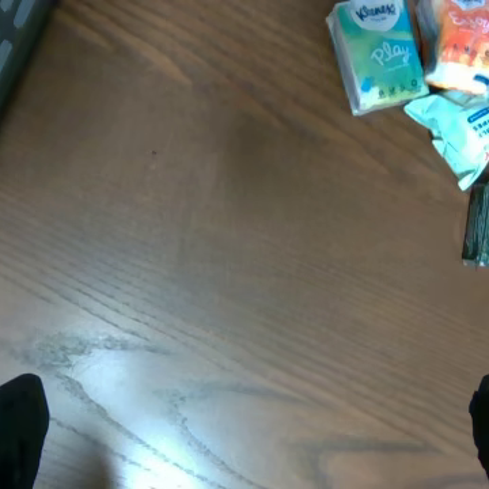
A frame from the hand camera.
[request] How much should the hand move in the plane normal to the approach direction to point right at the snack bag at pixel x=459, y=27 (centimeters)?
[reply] right 13.6, up 7.4
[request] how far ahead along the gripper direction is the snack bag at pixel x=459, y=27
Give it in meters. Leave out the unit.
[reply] 0.257
